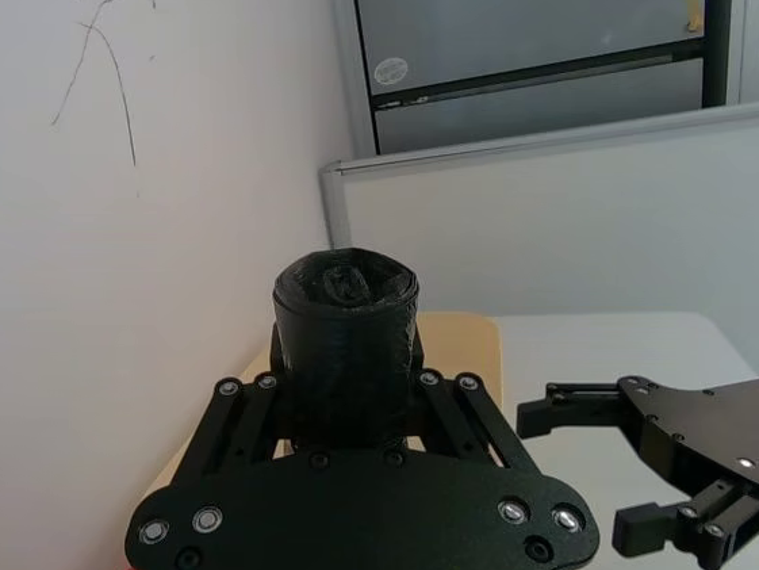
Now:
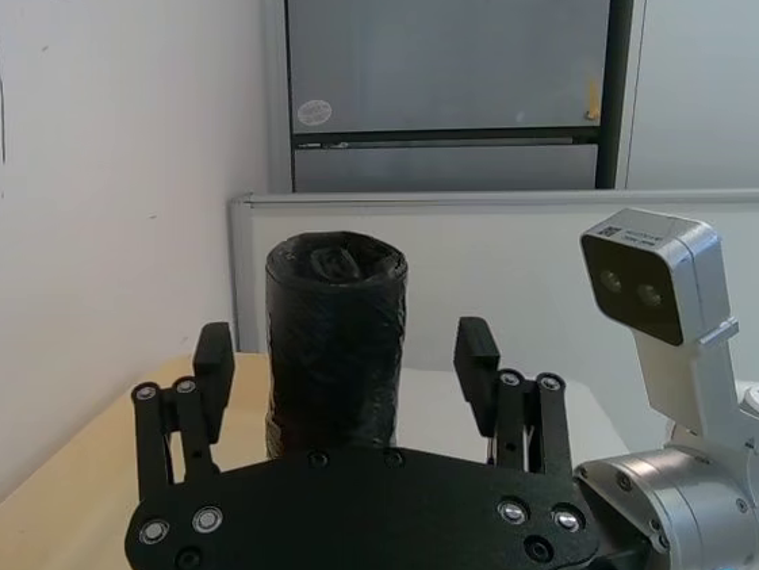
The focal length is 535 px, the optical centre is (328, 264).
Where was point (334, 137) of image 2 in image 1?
[413, 93]
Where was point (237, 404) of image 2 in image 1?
hidden
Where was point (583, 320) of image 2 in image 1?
[696, 249]
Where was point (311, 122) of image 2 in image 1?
[388, 81]
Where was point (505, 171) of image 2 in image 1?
[596, 102]
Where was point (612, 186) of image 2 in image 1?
[721, 99]
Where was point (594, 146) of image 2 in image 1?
[699, 60]
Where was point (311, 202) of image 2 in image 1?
[399, 161]
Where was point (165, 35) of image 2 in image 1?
[246, 22]
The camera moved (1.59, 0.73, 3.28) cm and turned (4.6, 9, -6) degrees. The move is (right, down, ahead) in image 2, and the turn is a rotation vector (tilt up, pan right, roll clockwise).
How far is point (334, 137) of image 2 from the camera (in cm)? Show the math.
Match in image 1: (413, 93)
Lens distortion: small
With the camera's turn undone = (413, 93) rotated by (-4.6, -9, 6) degrees = (342, 146)
Disparity in y = 146 - 137 = 9 px, too small to triangulate
Depth by eye ≈ 101.3 cm
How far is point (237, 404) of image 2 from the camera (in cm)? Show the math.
Match in image 1: hidden, so can't triangulate
Depth by eye ≈ 62.5 cm
